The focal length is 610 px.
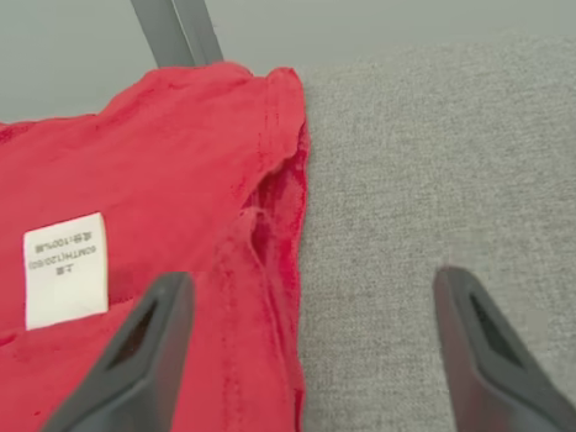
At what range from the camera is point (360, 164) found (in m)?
0.23

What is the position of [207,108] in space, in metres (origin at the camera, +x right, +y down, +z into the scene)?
(-0.036, -0.050, 0.286)

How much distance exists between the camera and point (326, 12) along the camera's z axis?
607 mm

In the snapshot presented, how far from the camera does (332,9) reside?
0.60 m

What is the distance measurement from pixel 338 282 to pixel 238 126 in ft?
0.35

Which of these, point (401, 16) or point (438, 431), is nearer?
point (438, 431)

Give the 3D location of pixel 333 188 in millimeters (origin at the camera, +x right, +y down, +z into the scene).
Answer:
(18, -10, 225)

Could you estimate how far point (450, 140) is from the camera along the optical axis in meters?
0.23

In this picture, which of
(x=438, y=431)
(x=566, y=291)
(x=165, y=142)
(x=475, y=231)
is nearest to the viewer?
(x=438, y=431)

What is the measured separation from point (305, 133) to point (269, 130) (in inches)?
0.61

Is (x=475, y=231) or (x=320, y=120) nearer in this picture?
(x=475, y=231)

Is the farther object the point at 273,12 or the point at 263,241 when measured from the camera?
the point at 273,12

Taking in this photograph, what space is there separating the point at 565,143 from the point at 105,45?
0.55 metres

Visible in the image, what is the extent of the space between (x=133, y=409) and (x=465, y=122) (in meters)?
0.20

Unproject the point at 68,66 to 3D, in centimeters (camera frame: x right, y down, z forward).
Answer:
(-24.0, -16.6, 67.8)

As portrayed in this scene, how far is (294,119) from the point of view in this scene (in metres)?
0.26

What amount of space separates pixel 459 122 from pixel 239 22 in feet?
1.40

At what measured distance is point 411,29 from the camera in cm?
60.8

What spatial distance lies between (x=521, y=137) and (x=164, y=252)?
0.447ft

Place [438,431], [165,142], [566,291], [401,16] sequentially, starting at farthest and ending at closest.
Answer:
[401,16]
[165,142]
[566,291]
[438,431]

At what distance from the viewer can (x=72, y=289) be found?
0.629ft

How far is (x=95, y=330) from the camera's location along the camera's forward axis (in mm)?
183

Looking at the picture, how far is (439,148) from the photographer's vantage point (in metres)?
0.23
